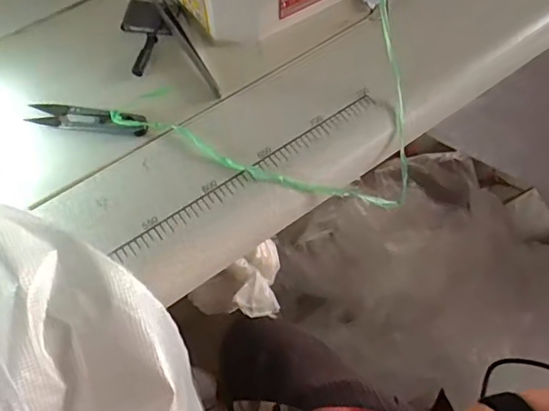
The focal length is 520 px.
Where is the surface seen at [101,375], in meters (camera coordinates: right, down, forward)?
(-0.109, 0.108, 0.329)

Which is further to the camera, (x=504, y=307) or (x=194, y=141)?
(x=504, y=307)

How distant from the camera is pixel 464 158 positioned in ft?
2.716

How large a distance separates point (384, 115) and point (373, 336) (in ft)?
1.652

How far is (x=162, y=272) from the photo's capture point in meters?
0.354

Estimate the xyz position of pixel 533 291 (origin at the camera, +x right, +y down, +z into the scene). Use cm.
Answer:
(37.0, 12.3, 74.4)

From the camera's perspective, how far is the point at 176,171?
0.383 m

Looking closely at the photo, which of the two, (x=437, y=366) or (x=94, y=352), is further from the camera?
(x=437, y=366)

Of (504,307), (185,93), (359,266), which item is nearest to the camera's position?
(185,93)

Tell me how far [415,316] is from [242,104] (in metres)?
0.507

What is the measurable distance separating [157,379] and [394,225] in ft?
1.839

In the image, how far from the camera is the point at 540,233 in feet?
2.953

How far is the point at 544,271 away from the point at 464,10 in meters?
0.426

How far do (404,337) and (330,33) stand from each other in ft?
1.681

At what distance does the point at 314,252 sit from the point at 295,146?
1.688 feet

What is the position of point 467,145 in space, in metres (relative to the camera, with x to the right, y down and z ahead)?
(0.285, -0.089, 0.767)

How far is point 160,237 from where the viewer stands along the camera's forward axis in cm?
35.8

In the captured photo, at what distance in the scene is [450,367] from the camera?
754mm

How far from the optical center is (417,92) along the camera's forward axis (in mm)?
449

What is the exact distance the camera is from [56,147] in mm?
393

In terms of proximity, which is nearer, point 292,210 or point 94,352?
point 94,352

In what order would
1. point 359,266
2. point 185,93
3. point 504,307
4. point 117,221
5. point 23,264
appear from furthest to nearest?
point 359,266 > point 504,307 > point 185,93 > point 117,221 > point 23,264

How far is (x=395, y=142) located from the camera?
412mm
